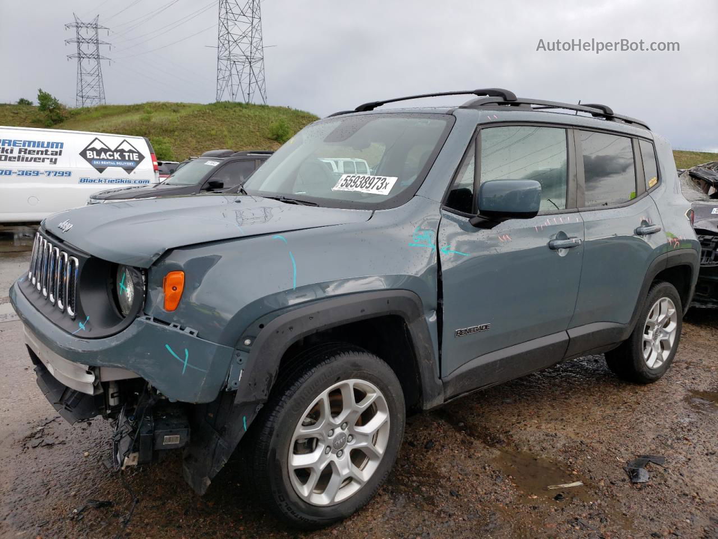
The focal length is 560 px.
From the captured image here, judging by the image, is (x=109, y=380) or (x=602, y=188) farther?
(x=602, y=188)

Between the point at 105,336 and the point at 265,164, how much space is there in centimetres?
202

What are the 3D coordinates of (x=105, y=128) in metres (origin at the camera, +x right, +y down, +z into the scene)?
(-23.47, -13.04, 51.44)

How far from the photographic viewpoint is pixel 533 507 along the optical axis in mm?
2732

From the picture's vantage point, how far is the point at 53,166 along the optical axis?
11836mm

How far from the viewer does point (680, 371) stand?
4758 millimetres

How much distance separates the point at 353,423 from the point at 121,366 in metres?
1.01

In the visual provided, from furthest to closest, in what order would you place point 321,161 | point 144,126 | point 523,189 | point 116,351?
point 144,126
point 321,161
point 523,189
point 116,351

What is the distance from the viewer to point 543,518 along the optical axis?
2652 mm

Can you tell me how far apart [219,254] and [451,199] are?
1.24 meters

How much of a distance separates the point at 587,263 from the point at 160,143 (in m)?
44.4

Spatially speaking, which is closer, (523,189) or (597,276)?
(523,189)

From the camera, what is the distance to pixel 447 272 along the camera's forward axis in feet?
8.71

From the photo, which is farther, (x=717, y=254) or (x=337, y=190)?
(x=717, y=254)

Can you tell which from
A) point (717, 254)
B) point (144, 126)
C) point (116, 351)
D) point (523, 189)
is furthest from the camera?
point (144, 126)

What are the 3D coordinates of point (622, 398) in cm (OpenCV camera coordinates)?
(194, 95, 411)

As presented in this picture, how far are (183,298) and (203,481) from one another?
0.74m

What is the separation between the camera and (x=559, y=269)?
3.20m

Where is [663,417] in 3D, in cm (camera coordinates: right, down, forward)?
(209, 101, 381)

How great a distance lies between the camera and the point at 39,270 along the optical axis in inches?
109

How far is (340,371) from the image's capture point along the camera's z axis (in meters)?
2.35

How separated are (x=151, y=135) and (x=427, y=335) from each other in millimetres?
52477

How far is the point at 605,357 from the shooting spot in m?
4.40
